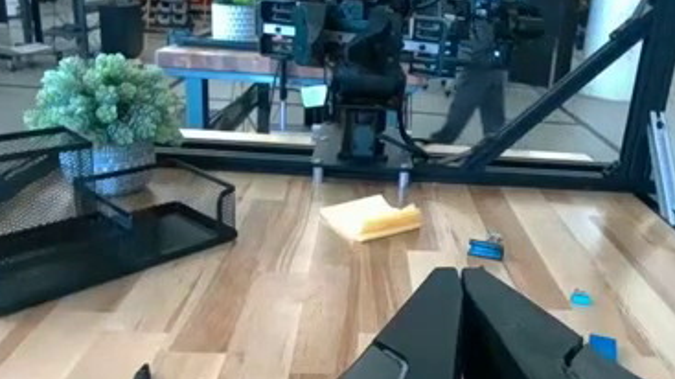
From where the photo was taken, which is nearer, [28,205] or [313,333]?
[313,333]

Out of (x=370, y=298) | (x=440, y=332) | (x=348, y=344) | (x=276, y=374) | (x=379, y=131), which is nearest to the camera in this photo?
(x=440, y=332)

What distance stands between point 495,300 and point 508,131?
696 mm

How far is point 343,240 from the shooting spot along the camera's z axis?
1.958 feet

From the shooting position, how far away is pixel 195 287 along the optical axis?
1.654ft

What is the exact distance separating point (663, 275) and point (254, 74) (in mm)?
1432

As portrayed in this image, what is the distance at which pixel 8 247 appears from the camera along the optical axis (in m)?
0.505

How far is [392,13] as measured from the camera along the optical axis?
1.949 ft

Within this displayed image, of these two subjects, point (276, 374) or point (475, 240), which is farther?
point (475, 240)

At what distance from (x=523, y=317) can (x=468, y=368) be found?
14mm

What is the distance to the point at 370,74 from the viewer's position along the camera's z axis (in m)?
0.655

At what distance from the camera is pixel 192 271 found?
0.532 meters

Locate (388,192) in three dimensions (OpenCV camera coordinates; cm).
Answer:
(6.6, 0.3, 73.5)

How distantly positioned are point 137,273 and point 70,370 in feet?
0.439

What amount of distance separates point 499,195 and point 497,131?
0.093 metres

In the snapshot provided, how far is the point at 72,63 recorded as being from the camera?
0.653m

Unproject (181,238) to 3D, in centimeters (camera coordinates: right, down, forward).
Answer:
(-14.2, 4.5, 57.5)

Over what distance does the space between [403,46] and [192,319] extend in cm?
32.6

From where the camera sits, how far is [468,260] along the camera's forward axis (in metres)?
0.562

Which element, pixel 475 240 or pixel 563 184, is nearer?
pixel 475 240

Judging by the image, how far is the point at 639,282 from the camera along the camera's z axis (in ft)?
1.718

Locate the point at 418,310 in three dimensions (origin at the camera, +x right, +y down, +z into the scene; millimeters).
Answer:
(12, 17, 84)

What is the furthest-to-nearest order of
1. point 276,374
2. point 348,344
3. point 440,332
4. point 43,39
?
point 43,39 → point 348,344 → point 276,374 → point 440,332
